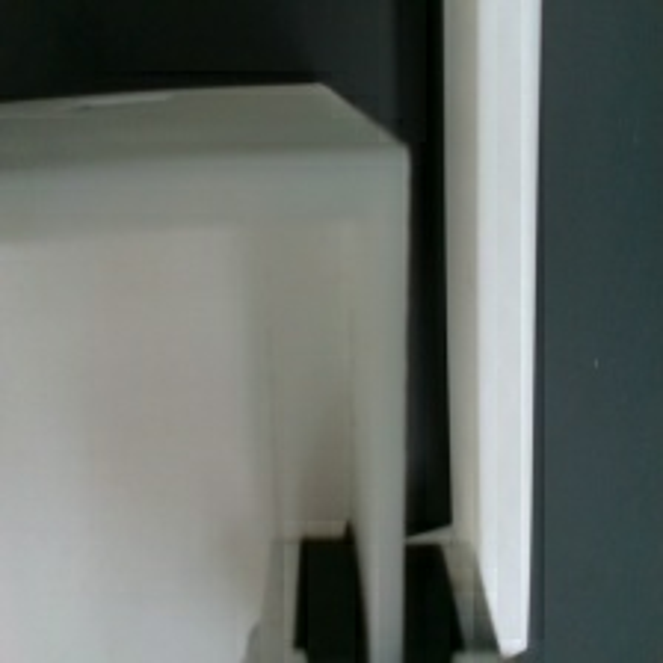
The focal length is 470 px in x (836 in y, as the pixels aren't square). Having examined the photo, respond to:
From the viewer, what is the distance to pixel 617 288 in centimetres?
19.8

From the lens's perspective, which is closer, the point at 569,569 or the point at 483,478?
the point at 483,478

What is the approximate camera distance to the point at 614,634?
229 millimetres

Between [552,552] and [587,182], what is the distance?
0.312 feet

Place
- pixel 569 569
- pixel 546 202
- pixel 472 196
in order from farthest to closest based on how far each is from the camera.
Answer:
pixel 569 569, pixel 546 202, pixel 472 196

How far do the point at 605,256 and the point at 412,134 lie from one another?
0.089 m

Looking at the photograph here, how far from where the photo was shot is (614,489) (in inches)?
8.47

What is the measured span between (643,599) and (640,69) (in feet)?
0.467

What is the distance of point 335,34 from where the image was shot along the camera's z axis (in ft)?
0.541

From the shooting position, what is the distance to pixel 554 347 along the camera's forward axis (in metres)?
0.199

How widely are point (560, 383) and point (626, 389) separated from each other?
0.103ft

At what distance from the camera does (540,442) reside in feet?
0.673

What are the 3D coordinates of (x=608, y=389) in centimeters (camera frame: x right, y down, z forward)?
(11.9, 1.6, 20.6)

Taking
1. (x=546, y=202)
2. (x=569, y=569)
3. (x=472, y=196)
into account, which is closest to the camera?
(x=472, y=196)

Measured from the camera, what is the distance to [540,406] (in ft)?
0.664

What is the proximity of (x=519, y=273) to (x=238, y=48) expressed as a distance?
105mm

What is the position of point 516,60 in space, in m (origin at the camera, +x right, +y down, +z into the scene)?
(0.055, -0.046, 0.144)

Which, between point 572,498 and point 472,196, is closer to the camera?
point 472,196

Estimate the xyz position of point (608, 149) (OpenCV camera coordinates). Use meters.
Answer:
(0.109, -0.040, 0.188)

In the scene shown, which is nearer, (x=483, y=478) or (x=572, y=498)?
(x=483, y=478)

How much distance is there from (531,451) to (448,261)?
5.0 cm

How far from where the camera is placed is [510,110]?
14.7 cm

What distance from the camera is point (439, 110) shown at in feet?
0.572
